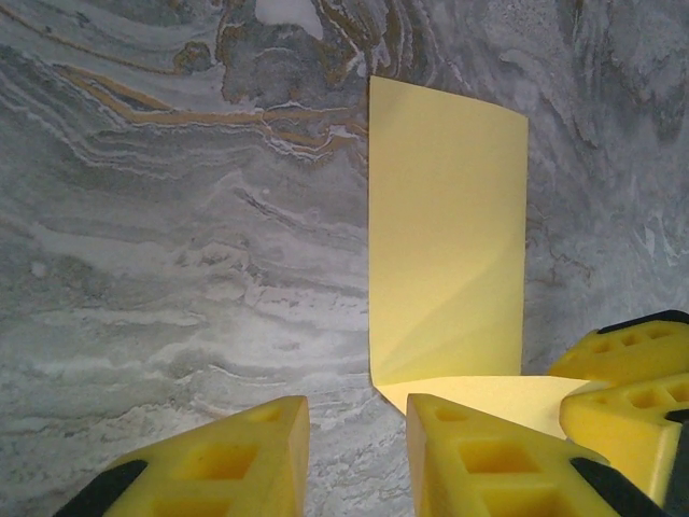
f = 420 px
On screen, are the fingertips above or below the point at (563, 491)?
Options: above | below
above
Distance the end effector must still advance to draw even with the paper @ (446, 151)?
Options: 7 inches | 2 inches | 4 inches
4 inches
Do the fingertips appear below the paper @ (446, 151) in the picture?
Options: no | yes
yes
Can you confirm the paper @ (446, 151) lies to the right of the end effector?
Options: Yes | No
Yes
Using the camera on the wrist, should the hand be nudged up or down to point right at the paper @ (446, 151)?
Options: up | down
up
